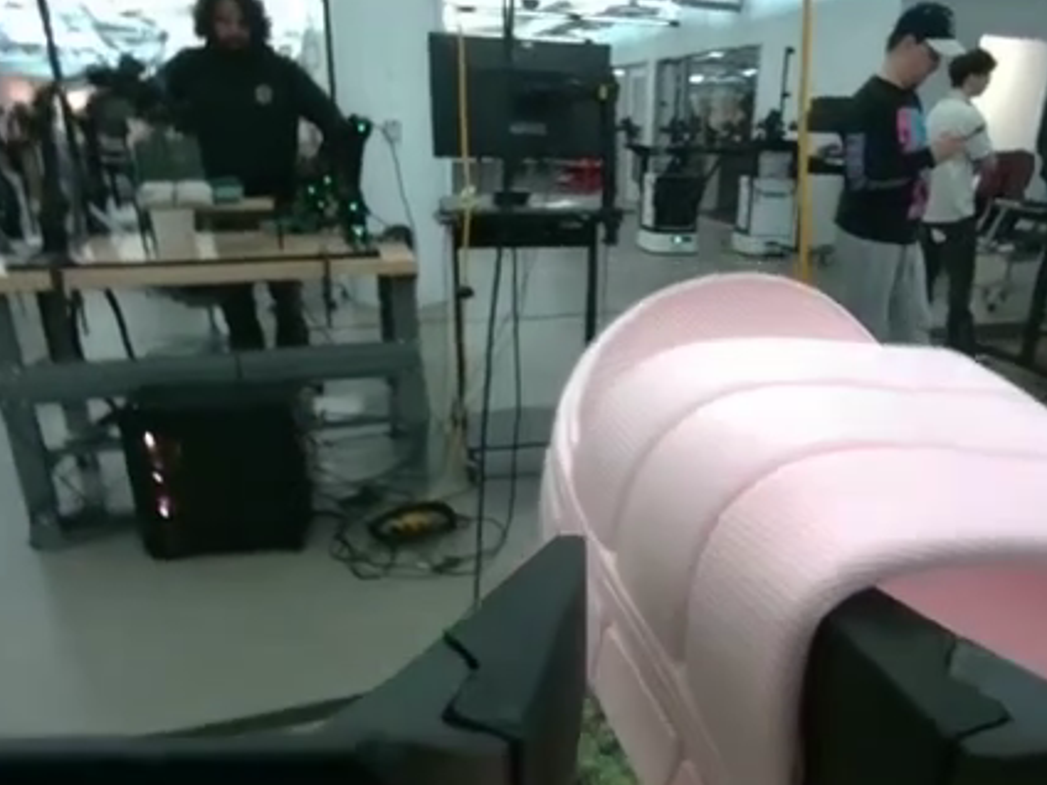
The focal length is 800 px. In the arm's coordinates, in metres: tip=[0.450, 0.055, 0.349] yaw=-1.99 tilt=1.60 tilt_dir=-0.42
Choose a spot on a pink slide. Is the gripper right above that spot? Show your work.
Pink slide: at (793, 465)
Spot straight below the gripper: (680, 578)
Gap right in the image: about 0.012 m
Gap up in the image: about -0.003 m
Image right, in the arm's axes = (cos(yaw), sin(yaw)) = (cos(-1.99), sin(-1.99)) = (-0.407, -0.913)
Image up, in the arm's axes = (-sin(yaw), cos(yaw)) = (0.913, -0.407)
Move = gap right * image right + gap up * image up = 0.012 * (-0.407, -0.913) + (-0.003) * (0.913, -0.407) = (-0.008, -0.010) m
Target = tip + move = (0.450, 0.055) + (-0.008, -0.010) = (0.442, 0.045) m
Distance to move = sqrt((-0.008)^2 + (-0.010)^2) = 0.013 m
Lined up (within 0.02 m)? 0.013 < 0.02, so yes
